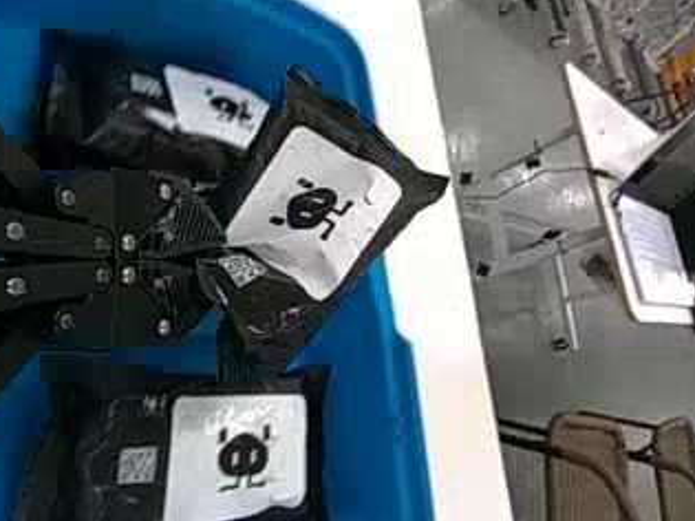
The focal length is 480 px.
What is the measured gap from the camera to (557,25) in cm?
312.0

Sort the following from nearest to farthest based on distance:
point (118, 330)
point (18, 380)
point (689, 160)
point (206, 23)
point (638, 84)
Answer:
point (118, 330) < point (18, 380) < point (206, 23) < point (689, 160) < point (638, 84)

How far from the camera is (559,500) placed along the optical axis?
3.366 ft

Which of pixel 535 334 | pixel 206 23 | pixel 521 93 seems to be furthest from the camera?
pixel 521 93

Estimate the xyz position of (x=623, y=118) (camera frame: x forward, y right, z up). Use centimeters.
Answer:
(122.2, 73.2, 37.8)

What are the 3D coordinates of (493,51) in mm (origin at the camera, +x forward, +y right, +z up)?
(2506, 780, 1118)

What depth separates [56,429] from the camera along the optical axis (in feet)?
0.669

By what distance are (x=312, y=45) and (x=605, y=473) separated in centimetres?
97.0

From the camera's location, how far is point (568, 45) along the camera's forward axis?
3267mm

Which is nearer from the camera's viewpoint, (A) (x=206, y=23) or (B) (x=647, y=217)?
(A) (x=206, y=23)

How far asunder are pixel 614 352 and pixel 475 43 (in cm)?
178.8

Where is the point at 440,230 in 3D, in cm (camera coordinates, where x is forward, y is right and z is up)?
(45.1, 8.8, 2.8)

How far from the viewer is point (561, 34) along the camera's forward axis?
304.1cm

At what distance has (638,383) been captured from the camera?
2598 millimetres

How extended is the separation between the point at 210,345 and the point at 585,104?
42.34 inches

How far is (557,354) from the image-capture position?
6.788 ft

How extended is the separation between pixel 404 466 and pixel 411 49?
1.379 feet

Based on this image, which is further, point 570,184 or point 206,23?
point 570,184

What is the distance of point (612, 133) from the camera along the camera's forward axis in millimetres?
1113

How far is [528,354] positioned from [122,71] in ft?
6.338

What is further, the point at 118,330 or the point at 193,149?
the point at 193,149

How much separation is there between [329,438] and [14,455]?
150 mm

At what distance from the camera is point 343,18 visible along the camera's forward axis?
1.443ft
